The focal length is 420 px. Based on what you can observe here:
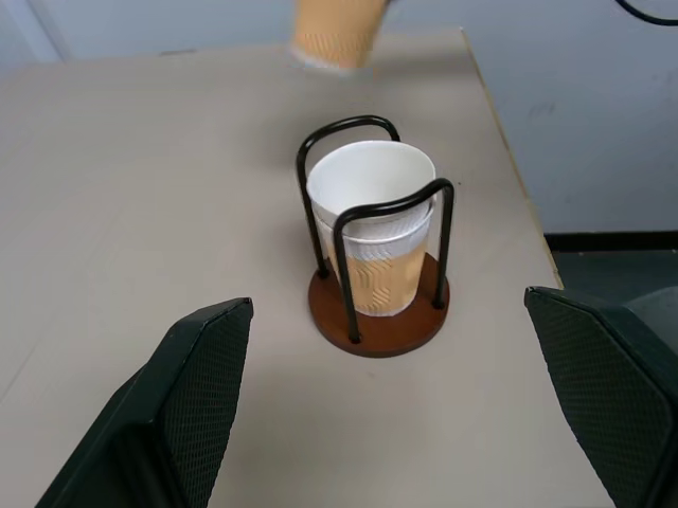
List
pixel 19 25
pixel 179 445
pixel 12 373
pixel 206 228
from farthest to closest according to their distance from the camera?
pixel 19 25
pixel 206 228
pixel 12 373
pixel 179 445

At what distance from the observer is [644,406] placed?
63 millimetres

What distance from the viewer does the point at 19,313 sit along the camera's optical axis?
31.6 cm

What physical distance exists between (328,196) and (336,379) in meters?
0.113

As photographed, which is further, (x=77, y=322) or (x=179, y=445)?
(x=77, y=322)

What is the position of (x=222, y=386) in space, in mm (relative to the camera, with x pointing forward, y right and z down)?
(81, -23, 26)

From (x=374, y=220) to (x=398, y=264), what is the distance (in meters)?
0.040

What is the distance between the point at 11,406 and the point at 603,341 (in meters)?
0.335

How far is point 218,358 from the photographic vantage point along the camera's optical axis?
0.081m

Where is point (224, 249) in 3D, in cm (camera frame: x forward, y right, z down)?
(33.9, -9.3, -0.5)

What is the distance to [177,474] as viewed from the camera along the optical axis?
63 millimetres

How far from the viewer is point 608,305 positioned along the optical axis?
79mm

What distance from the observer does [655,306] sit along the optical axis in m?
0.362

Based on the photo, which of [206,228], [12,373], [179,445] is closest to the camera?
[179,445]

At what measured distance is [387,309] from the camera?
274mm

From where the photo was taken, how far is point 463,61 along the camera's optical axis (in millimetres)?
517

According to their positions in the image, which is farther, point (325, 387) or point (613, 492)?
point (325, 387)

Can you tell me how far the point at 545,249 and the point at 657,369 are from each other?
0.911ft

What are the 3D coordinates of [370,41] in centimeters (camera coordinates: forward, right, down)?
(27.3, 2.0, -14.2)

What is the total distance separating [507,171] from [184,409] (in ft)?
1.229

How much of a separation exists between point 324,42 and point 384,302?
0.170m

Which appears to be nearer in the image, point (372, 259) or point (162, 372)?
point (162, 372)

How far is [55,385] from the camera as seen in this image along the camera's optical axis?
27.4 cm
